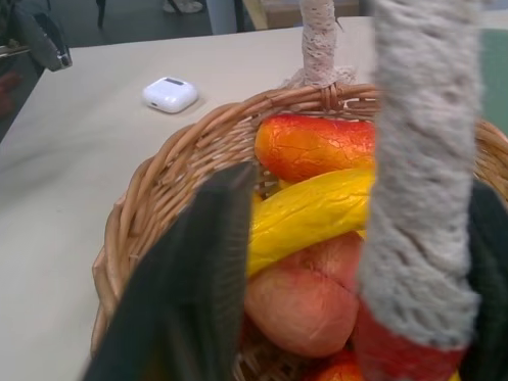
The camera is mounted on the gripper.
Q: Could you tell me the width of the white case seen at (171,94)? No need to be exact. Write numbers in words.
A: two inches
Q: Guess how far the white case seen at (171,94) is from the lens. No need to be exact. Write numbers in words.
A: seventeen inches
